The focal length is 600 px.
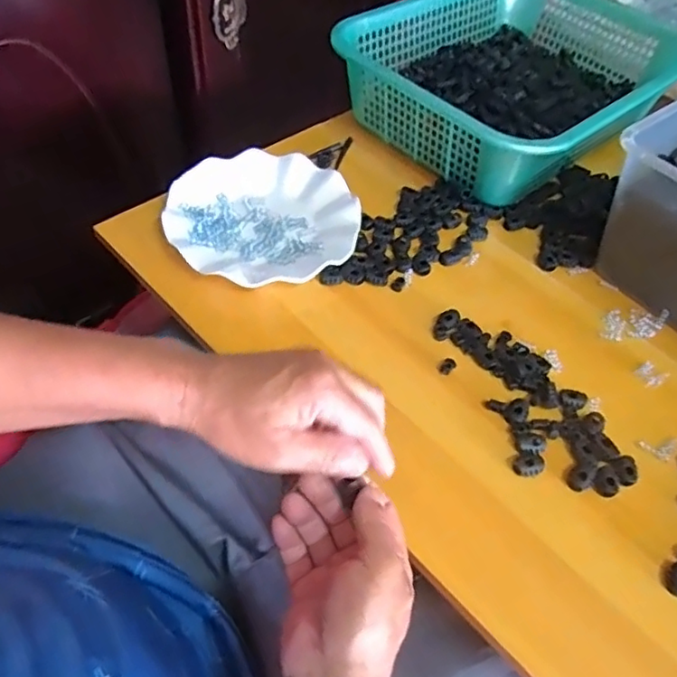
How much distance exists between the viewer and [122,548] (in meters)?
0.45

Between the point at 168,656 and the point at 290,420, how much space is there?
0.15 metres

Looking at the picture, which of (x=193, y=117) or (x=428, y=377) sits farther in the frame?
(x=193, y=117)

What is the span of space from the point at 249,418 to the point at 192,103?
1.733 ft

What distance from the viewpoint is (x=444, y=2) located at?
2.480ft

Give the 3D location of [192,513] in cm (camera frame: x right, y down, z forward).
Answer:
(-11.2, 13.5, 46.5)

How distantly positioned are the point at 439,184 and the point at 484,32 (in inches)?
13.14

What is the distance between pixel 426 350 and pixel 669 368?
21.1 cm

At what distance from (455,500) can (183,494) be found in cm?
21.2

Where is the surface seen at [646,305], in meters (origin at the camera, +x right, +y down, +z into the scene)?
(0.291, -0.031, 0.566)

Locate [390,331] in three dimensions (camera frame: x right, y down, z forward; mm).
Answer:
(46, -7, 533)

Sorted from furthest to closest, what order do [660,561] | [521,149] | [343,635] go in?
[521,149]
[660,561]
[343,635]

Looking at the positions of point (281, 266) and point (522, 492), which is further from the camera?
point (281, 266)

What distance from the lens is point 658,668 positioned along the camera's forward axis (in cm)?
38.2

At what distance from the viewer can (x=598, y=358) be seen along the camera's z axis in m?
0.52

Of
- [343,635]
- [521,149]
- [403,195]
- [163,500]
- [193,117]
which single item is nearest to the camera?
[343,635]

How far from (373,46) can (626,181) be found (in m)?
0.35

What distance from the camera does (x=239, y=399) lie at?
348mm

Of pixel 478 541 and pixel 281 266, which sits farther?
pixel 281 266

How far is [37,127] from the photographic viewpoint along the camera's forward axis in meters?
0.68

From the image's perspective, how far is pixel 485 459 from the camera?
474mm

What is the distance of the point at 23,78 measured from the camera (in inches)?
25.55

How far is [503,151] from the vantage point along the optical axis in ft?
1.89
